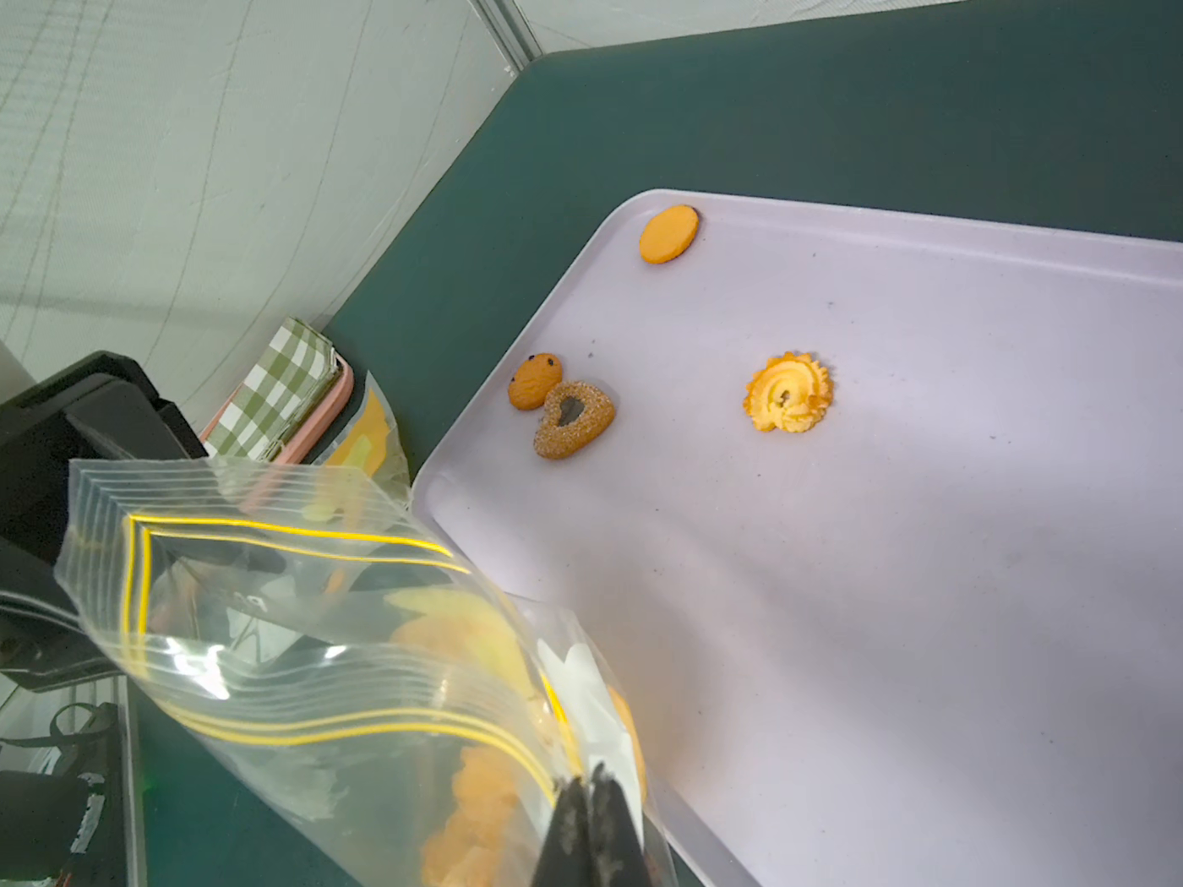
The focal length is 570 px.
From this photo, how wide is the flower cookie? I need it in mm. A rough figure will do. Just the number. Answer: 40
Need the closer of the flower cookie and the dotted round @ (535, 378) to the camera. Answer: flower cookie
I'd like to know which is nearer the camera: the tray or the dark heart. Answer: tray
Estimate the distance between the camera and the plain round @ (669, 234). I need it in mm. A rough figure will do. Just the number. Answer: 379
